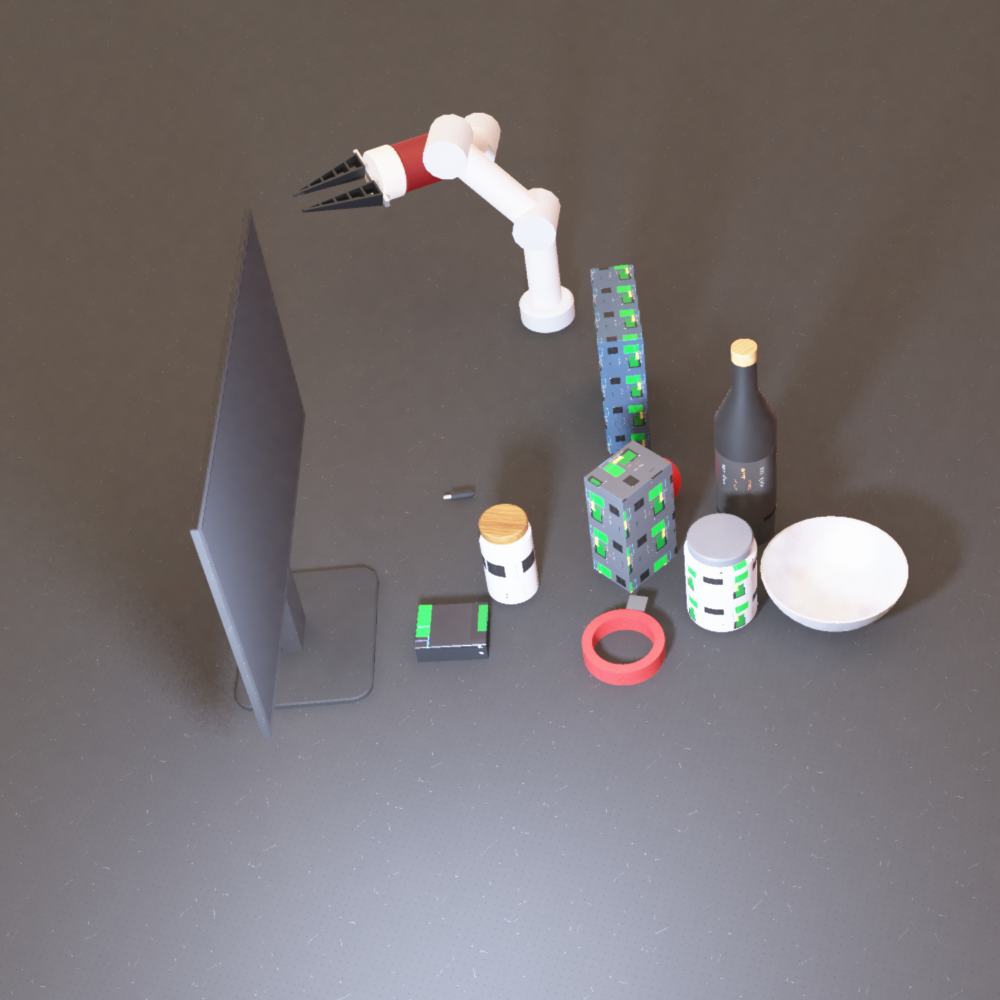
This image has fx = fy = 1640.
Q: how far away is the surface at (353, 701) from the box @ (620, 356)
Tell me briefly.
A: About 1.8 feet.
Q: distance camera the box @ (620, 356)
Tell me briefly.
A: The depth is 7.0 feet.
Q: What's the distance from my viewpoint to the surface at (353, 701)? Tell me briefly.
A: Roughly 6.5 feet from the viewpoint.
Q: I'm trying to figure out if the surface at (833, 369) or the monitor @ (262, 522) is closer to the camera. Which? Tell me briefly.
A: Going with the monitor @ (262, 522).
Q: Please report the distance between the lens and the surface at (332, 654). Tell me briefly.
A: Looks like 6.7 feet.
